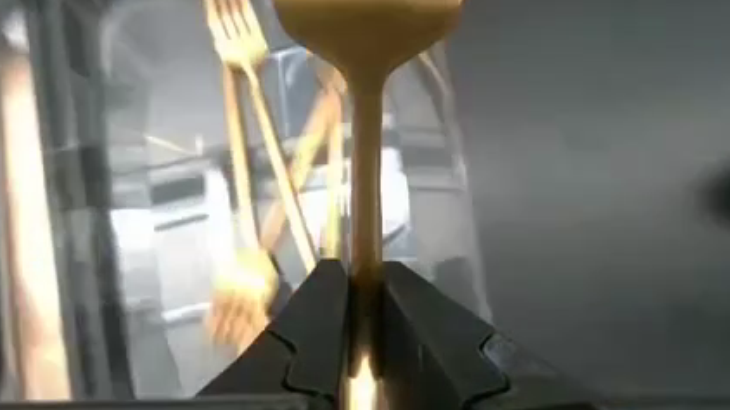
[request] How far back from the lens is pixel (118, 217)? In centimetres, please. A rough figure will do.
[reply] 28 centimetres
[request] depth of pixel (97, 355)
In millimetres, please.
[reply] 269 millimetres
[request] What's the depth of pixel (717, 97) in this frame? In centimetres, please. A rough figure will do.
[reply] 30 centimetres
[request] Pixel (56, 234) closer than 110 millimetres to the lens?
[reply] No
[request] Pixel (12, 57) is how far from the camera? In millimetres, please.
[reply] 269 millimetres
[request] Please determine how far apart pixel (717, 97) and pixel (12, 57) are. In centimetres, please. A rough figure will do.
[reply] 36 centimetres
